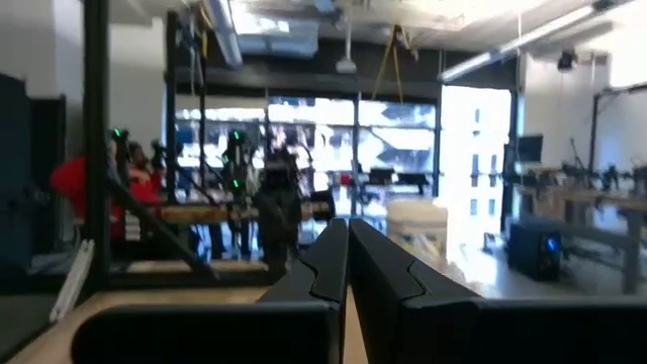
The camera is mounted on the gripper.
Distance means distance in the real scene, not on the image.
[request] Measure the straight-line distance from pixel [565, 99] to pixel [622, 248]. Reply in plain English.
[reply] Measured in 3D, the distance from pixel [565, 99] to pixel [622, 248] is 293 cm.
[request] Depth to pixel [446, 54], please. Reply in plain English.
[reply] The scene depth at pixel [446, 54] is 485 cm.
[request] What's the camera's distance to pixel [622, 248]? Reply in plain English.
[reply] From the lens, pixel [622, 248] is about 252 cm away.
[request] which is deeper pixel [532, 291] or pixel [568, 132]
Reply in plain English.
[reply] Measured from the camera, the farther of pixel [532, 291] and pixel [568, 132] is pixel [568, 132].
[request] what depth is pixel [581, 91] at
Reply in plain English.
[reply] Pixel [581, 91] lies at roughly 452 cm from the camera.
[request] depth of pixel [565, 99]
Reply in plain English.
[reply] Along the camera's viewing axis, pixel [565, 99] is 464 cm out.
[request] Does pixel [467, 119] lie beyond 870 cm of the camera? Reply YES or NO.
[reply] NO
